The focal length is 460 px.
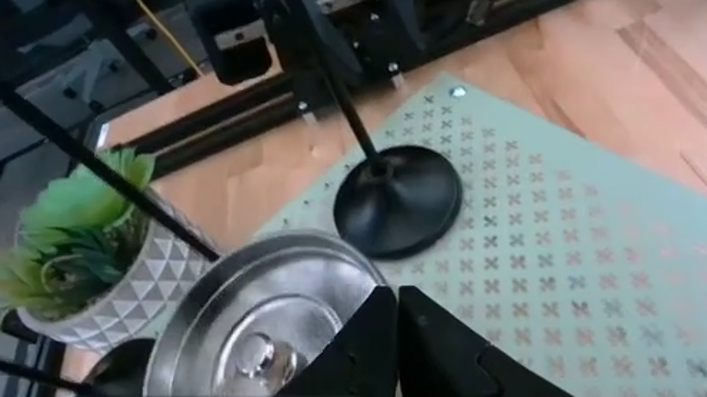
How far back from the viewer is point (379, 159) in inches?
8.93

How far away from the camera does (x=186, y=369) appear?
0.124 meters

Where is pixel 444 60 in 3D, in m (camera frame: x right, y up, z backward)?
(0.098, 0.147, -0.506)

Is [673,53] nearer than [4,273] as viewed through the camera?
No

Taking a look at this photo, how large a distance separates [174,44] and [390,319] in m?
2.800

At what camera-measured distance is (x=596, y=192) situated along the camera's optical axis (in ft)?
0.682

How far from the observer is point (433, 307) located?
0.297 feet

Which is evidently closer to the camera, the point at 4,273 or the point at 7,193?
the point at 4,273

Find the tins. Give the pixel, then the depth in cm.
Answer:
(267, 327), 12.5 cm

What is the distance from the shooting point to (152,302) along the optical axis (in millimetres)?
322

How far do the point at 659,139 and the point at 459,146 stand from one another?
21.2 centimetres

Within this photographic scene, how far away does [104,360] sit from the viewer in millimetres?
233

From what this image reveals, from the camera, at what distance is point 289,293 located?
128 millimetres

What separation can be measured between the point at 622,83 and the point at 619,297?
0.297 meters

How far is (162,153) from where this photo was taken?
1.911ft

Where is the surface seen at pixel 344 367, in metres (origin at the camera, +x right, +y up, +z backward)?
(-0.001, -0.024, -0.065)

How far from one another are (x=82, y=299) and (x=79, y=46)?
9.850 feet

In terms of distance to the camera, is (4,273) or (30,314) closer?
(4,273)
